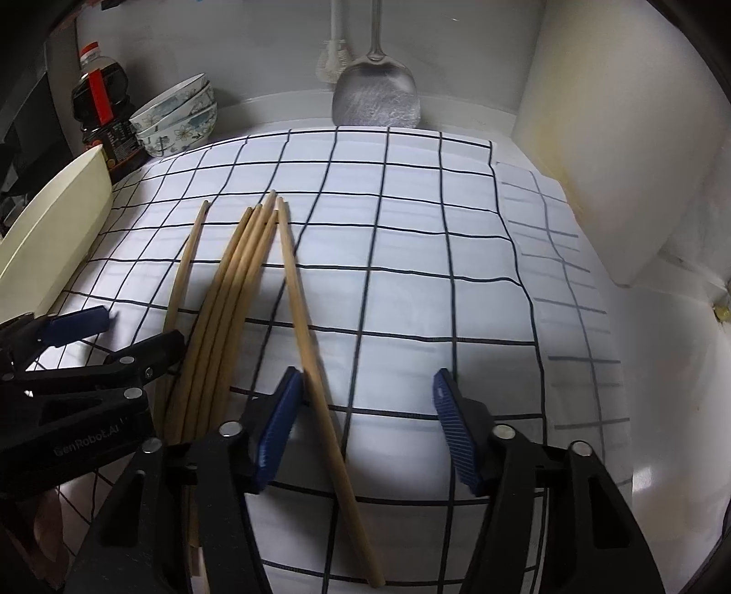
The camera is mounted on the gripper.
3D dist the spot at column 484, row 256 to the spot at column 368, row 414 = 11.8 cm
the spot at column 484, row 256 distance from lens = 16.3 cm
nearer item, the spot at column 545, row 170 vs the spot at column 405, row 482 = The spot at column 405, row 482
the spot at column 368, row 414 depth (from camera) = 11.7 cm
